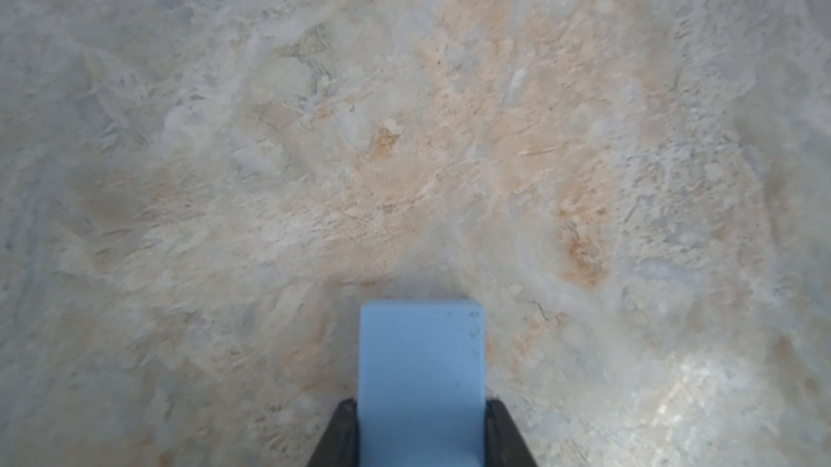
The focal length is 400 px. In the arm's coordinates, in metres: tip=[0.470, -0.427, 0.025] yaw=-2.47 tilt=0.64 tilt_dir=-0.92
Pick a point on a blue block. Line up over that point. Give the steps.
Blue block: at (420, 353)
Going straight down, the gripper lands at: (423, 415)
Error right in the image ≈ -0.001 m
Error up in the image ≈ 0.015 m
Image right, in the arm's axes = (cos(yaw), sin(yaw)) = (cos(-2.47), sin(-2.47)) = (-0.783, -0.622)
Image up, in the arm's axes = (-sin(yaw), cos(yaw)) = (0.622, -0.783)
Move = error right × image right + error up × image up = -0.001 × (-0.783, -0.622) + 0.015 × (0.622, -0.783) = (0.010, -0.011) m
New position = tip + move = (0.470, -0.427) + (0.010, -0.011) = (0.480, -0.438) m
Distance to move = √(0.010² + (-0.011)²) = 0.015 m
Lined up before moving (within 0.02 m)? 0.015 < 0.02, so yes
